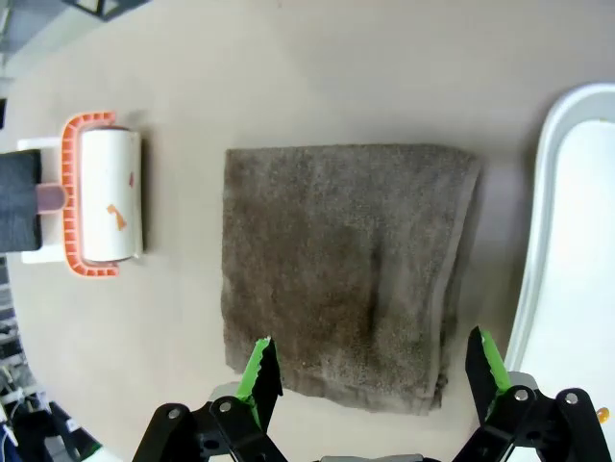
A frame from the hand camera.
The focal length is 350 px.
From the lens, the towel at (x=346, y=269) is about 200 millimetres away.
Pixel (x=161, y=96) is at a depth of 260 millimetres.
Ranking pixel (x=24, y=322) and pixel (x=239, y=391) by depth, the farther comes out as pixel (x=24, y=322).
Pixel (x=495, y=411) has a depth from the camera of 75 millimetres.
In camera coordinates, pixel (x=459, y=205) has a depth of 155 millimetres.
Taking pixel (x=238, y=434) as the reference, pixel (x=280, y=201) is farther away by 136 millimetres.
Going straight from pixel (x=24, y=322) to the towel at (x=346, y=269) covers 636 millimetres.
